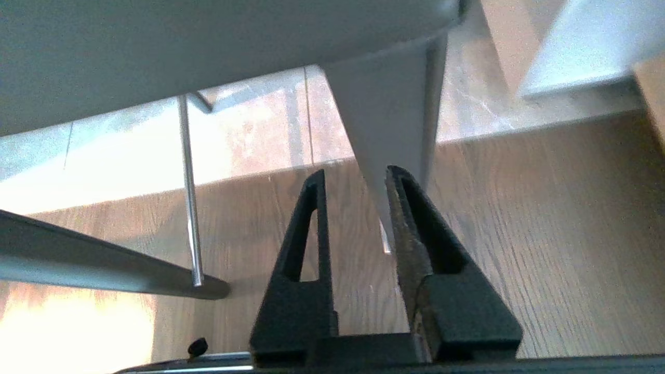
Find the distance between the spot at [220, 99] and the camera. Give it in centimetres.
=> Maybe 77.5 cm.
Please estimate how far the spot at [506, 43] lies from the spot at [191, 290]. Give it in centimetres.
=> It comes to 63.1 cm.
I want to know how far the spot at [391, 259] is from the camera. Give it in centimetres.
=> Estimated at 58.8 cm.
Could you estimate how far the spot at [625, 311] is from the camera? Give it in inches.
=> 19.5 in from the camera.
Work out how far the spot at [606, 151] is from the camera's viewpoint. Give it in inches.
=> Around 22.5 in.
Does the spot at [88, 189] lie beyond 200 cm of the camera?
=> no
